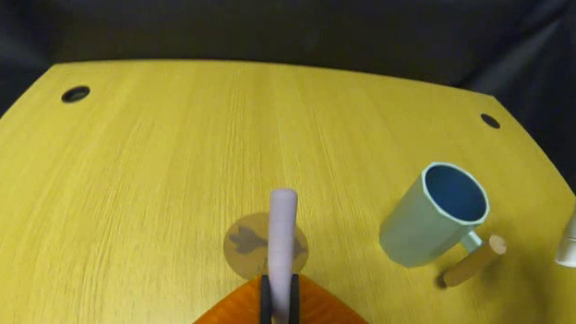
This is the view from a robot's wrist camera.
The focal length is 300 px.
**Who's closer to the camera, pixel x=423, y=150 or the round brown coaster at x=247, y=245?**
Between pixel x=423, y=150 and the round brown coaster at x=247, y=245, the lens is nearest to the round brown coaster at x=247, y=245.

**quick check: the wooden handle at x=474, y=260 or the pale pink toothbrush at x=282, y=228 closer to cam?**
The nearer to the camera, of the wooden handle at x=474, y=260 and the pale pink toothbrush at x=282, y=228, is the pale pink toothbrush.

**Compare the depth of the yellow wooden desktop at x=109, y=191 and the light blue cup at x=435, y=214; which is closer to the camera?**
Looking at the yellow wooden desktop at x=109, y=191 and the light blue cup at x=435, y=214, what sits nearer the lens is the light blue cup.

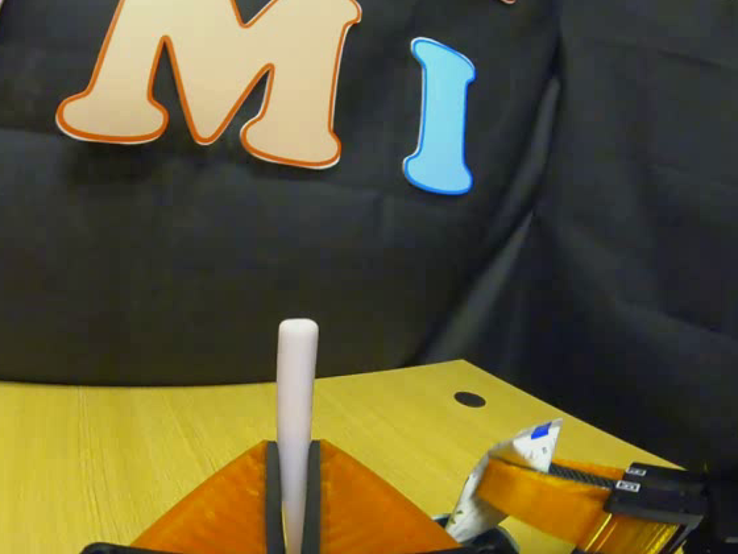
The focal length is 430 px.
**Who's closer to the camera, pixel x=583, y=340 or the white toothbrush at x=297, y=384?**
Between pixel x=583, y=340 and the white toothbrush at x=297, y=384, the lens is nearest to the white toothbrush at x=297, y=384.

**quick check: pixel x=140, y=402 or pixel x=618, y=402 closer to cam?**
The nearer to the camera, of pixel x=140, y=402 and pixel x=618, y=402, is pixel x=140, y=402.

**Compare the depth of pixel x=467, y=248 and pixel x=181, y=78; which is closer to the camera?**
Looking at pixel x=467, y=248 and pixel x=181, y=78, what sits nearer the lens is pixel x=181, y=78.

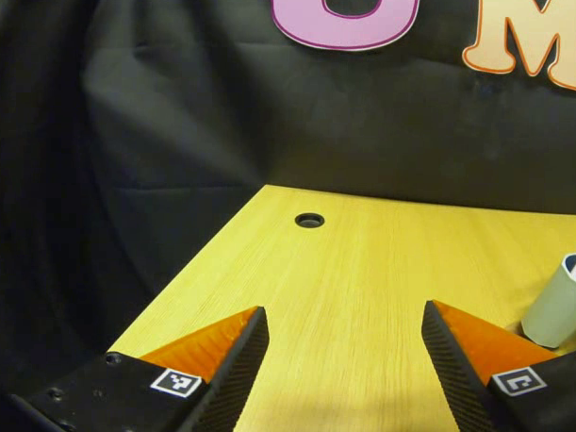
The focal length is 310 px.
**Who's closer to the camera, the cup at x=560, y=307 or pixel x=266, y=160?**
Between the cup at x=560, y=307 and pixel x=266, y=160, the lens is nearest to the cup at x=560, y=307.

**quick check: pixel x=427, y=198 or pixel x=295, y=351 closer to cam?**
The nearer to the camera, of pixel x=427, y=198 and pixel x=295, y=351, is pixel x=295, y=351.

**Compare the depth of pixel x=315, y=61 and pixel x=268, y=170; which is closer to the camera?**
Looking at pixel x=315, y=61 and pixel x=268, y=170, what sits nearer the lens is pixel x=315, y=61.

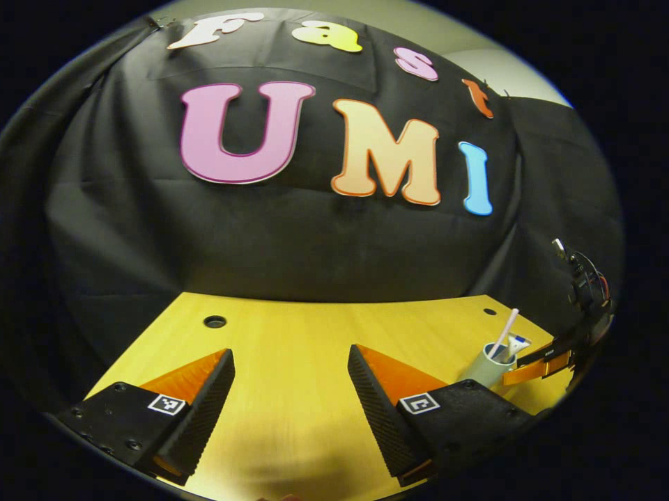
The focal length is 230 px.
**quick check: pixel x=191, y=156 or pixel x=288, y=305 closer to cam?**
The nearer to the camera, of pixel x=191, y=156 and pixel x=288, y=305, is pixel x=191, y=156.

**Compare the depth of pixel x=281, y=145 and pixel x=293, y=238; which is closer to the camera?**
Looking at pixel x=281, y=145 and pixel x=293, y=238, what sits nearer the lens is pixel x=281, y=145.

